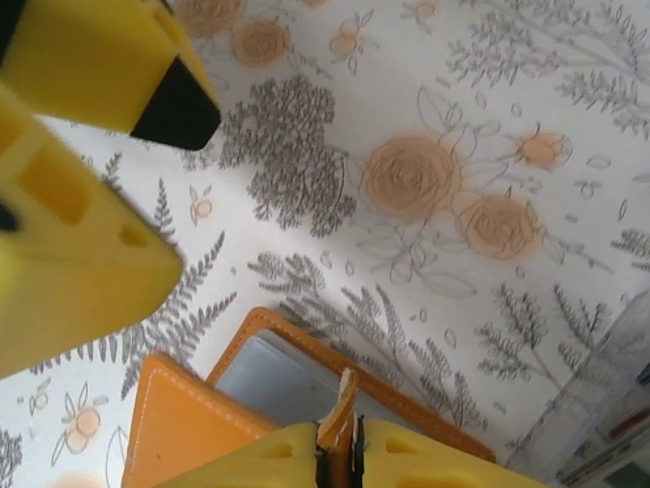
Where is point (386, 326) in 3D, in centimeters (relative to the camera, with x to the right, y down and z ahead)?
(2.4, 3.2, 19.6)

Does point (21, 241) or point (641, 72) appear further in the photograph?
point (641, 72)

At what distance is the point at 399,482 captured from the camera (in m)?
0.068

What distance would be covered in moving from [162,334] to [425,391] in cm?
10.8

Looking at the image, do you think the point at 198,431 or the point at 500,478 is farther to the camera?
the point at 198,431

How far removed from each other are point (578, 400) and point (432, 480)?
0.385ft

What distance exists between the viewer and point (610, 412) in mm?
141

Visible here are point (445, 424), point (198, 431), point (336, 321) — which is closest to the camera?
point (198, 431)

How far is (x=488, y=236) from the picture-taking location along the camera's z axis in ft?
0.658

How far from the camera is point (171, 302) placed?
216mm

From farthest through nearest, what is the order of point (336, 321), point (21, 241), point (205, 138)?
point (336, 321) > point (205, 138) > point (21, 241)

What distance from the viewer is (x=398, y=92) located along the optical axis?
0.230m

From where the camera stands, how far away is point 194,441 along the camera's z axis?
0.133m

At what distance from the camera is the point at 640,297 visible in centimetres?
18.2

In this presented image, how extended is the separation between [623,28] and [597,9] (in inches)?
0.58

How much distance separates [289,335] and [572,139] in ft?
0.457

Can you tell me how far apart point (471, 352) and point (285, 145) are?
0.119 m

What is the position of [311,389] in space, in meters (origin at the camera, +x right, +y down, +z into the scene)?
(-0.004, 0.051, 0.178)

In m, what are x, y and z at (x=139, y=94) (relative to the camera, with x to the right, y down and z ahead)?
(-0.052, -0.042, 0.144)

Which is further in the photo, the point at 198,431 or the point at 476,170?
the point at 476,170

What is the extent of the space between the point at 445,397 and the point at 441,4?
18.0cm

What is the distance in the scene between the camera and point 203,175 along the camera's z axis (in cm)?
23.4

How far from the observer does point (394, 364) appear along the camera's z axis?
19.0 centimetres
